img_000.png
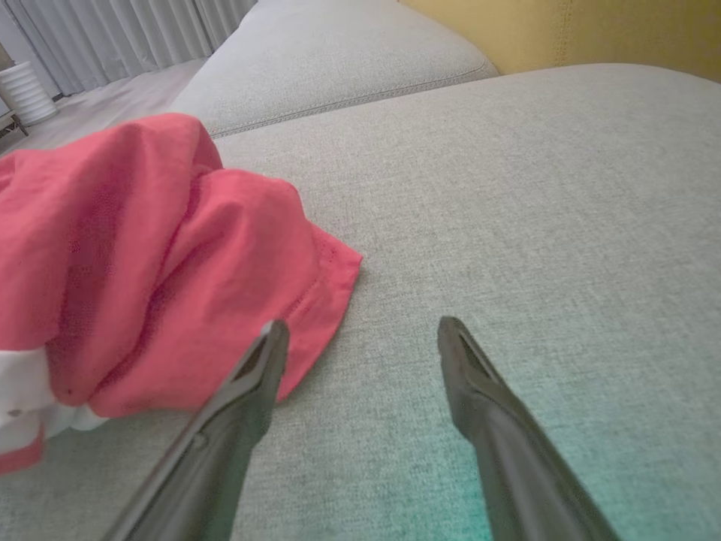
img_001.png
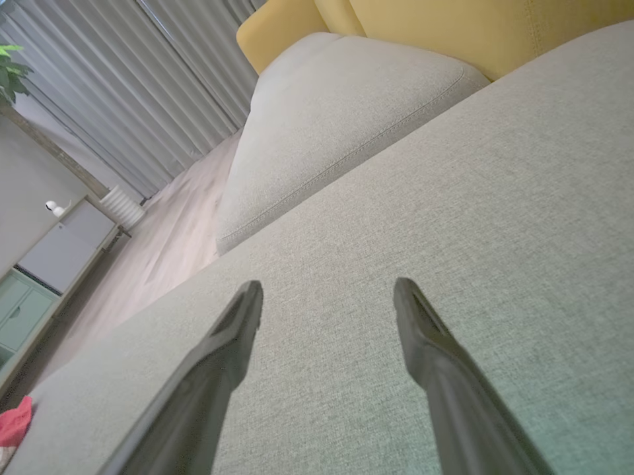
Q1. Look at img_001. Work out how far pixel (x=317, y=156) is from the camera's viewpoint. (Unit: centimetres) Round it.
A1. ~56 cm

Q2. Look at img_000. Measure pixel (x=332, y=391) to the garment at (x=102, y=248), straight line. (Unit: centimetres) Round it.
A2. ~9 cm

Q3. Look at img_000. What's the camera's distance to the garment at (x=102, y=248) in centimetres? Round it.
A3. ~12 cm

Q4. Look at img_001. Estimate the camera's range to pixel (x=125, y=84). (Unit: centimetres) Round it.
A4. ~331 cm

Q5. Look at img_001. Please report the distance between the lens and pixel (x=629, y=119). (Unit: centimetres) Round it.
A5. ~20 cm

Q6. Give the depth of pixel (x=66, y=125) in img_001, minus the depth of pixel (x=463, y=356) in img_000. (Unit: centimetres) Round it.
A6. 334 cm

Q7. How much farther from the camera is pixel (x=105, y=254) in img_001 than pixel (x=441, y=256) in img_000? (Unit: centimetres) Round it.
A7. 290 cm

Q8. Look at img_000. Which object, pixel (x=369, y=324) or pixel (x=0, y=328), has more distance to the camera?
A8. pixel (x=369, y=324)

